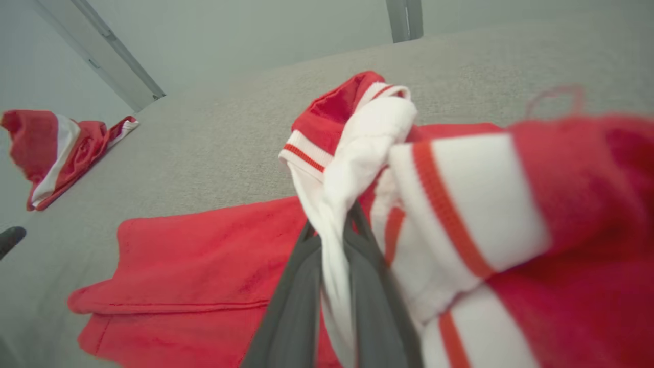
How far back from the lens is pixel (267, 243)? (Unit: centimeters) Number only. 15.7
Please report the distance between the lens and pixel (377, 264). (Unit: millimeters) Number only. 71
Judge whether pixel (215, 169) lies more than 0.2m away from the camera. yes
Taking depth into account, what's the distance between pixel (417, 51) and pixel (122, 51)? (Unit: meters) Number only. 1.133
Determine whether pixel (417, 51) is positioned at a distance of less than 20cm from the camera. no
